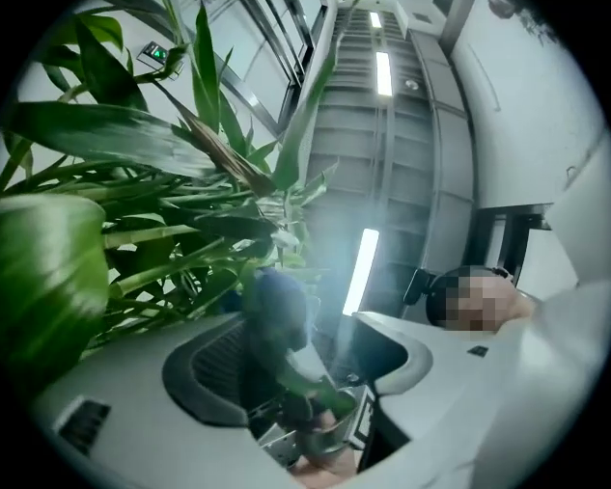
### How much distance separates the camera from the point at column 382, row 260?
2.02 m, roughly.

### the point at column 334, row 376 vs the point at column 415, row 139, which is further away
Farther: the point at column 334, row 376

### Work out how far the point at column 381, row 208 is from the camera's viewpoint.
Approximately 1.89 m.

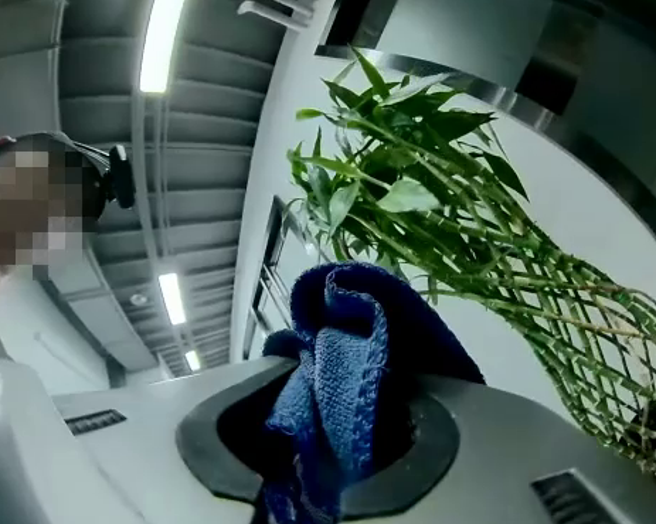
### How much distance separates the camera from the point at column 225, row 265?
3.29 m, roughly.

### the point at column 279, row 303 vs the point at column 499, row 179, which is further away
Farther: the point at column 279, row 303

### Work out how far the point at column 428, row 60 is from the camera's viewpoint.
Approximately 0.67 m.

